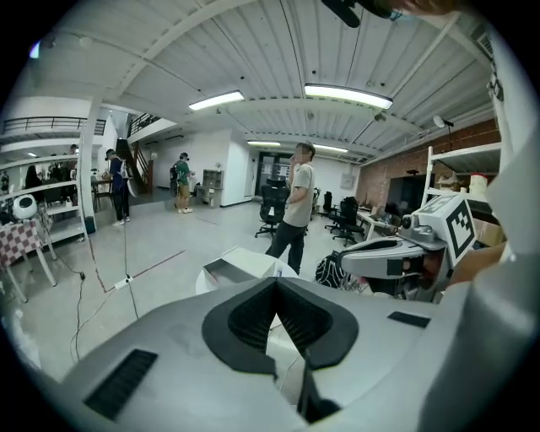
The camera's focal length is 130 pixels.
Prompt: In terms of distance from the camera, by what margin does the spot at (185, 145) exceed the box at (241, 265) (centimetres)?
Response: approximately 343 cm

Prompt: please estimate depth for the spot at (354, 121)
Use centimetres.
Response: approximately 218 cm

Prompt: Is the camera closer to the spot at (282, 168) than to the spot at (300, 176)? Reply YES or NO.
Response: NO

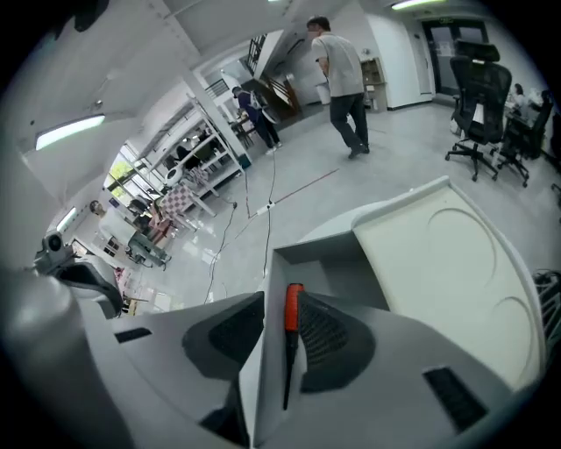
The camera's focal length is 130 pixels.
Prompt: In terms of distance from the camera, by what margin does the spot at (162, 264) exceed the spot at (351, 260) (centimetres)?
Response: approximately 190 cm

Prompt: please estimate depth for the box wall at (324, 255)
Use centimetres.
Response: approximately 17 cm

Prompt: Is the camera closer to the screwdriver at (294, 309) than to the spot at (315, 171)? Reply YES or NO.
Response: YES

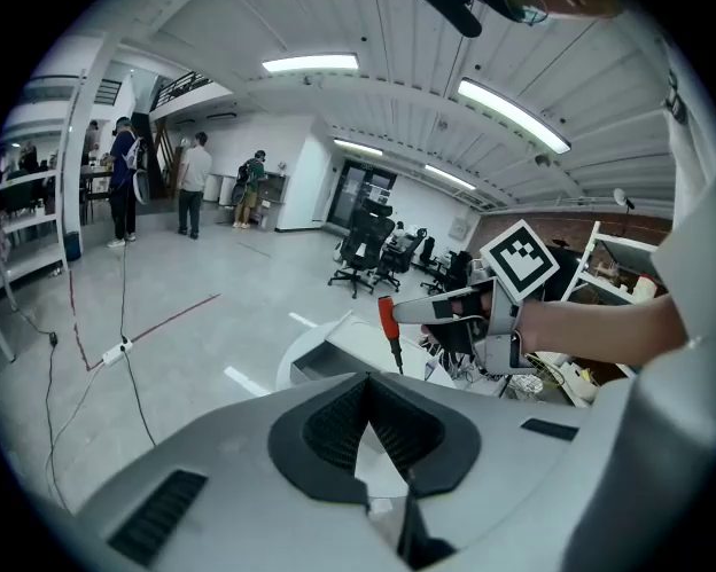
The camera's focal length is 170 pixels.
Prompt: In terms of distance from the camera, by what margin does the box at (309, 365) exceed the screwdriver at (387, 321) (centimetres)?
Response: approximately 12 cm

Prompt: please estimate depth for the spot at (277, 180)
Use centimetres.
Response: approximately 320 cm

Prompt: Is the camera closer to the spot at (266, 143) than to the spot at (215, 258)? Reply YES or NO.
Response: NO

